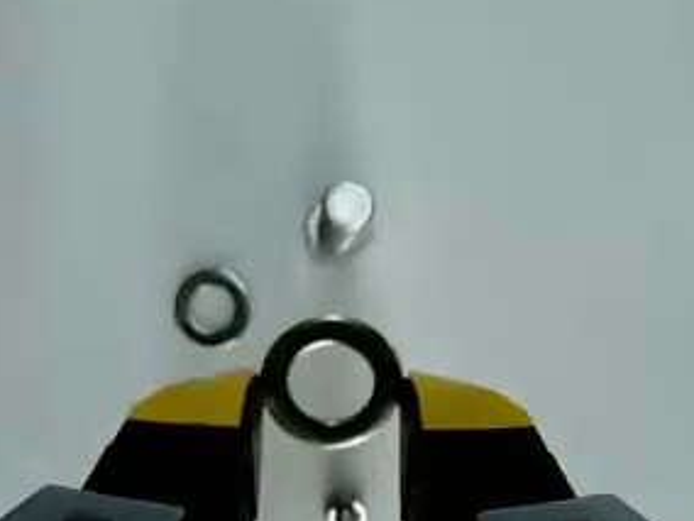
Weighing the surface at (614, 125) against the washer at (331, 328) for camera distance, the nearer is the washer at (331, 328).
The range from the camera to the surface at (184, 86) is 0.239 meters.
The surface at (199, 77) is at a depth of 0.239 meters.
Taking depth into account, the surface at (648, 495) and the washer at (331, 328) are 0.240 meters apart.
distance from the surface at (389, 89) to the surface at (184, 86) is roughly 0.103 meters
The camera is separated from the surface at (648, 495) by 0.240 meters.
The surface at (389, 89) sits 0.246 meters from the camera.
